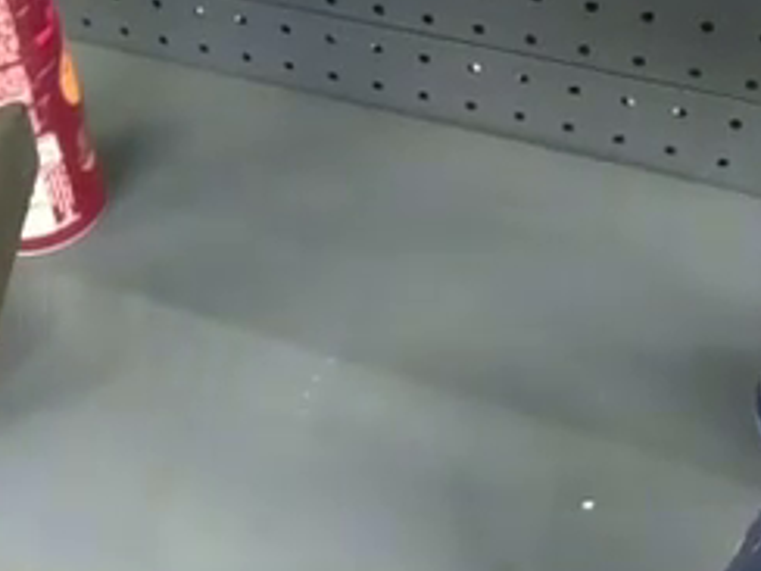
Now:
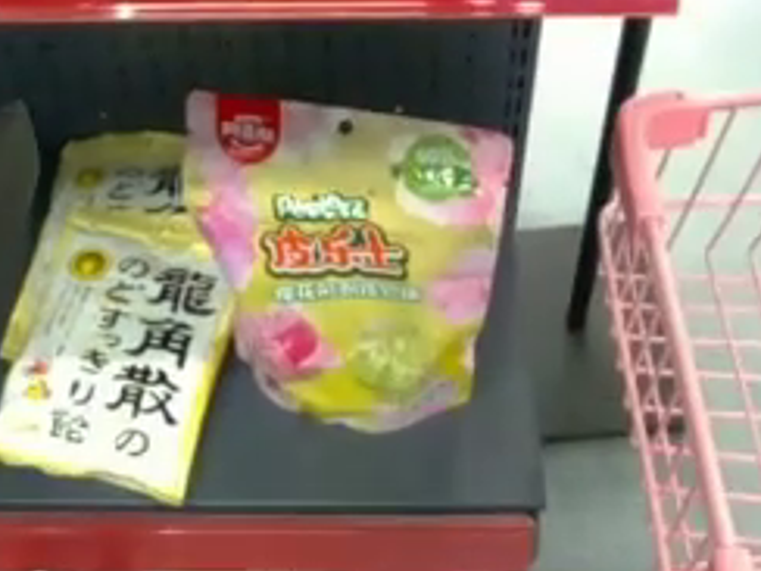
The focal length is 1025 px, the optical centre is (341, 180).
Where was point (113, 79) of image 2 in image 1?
hidden
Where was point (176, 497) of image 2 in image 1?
out of view
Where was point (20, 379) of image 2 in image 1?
out of view
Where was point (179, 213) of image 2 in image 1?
out of view
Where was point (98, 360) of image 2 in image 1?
out of view
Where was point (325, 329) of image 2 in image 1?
out of view
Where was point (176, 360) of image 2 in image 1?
out of view
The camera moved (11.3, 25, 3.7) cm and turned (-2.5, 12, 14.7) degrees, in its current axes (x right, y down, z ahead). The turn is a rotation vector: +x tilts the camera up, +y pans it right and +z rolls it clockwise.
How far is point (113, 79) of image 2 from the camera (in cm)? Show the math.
Match in image 1: hidden, so can't triangulate
Depth ≈ 72.7 cm
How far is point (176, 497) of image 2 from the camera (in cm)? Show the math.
Match in image 1: out of view, so can't triangulate
Depth ≈ 58.4 cm
